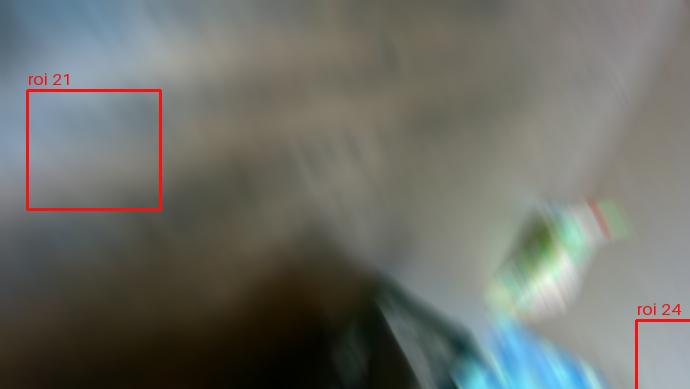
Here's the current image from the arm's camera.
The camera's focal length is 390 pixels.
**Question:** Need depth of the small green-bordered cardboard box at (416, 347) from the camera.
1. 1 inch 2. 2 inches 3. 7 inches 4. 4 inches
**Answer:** 4. 4 inches

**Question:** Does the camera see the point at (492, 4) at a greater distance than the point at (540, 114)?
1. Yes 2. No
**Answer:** 2. No

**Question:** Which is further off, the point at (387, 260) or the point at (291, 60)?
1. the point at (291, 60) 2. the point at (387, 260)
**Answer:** 2. the point at (387, 260)

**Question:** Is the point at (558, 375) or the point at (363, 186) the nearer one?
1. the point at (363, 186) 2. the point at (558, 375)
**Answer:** 1. the point at (363, 186)

